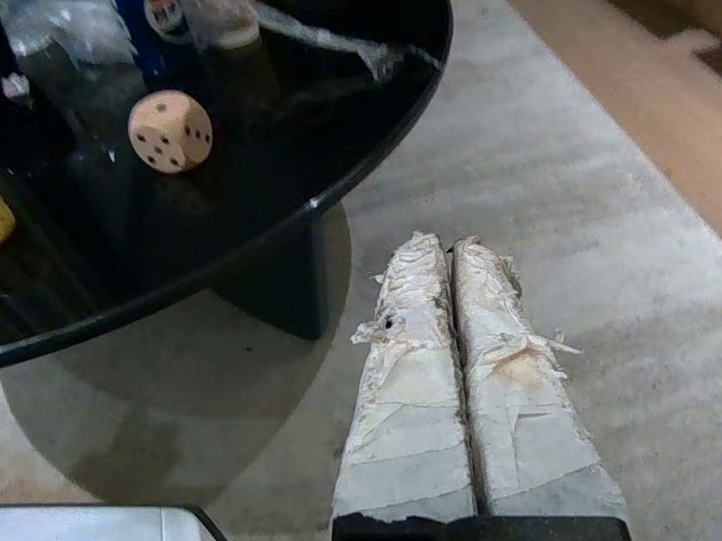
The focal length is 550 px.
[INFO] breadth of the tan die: 7 cm
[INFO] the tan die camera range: 44 cm
